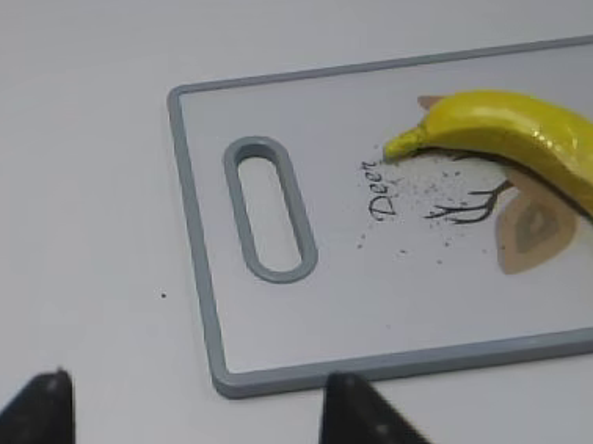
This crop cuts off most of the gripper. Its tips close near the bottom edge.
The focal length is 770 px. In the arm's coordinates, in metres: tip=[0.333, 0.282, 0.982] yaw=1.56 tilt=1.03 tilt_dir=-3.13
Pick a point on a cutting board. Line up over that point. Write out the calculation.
Cutting board: pixel (435, 261)
Where the gripper would land: below the image
Gap right in the image ≈ 0.120 m
Gap up in the image ≈ 0.192 m
Image right, in the arm's axes = (cos(yaw), sin(yaw)) = (cos(1.56), sin(1.56)) = (0.011, 1.000)
Image up, in the arm's axes = (-sin(yaw), cos(yaw)) = (-1.000, 0.011)
Move = gap right × image right + gap up × image up = 0.120 × (0.011, 1.000) + 0.192 × (-1.000, 0.011) = (-0.191, 0.122) m
Target = tip + move = (0.333, 0.282) + (-0.191, 0.122) = (0.142, 0.404) m
Distance to move = √((-0.191)² + 0.122²) = 0.227 m
Already lined up (within 0.02 m)? 0.227 ≥ 0.02, so no
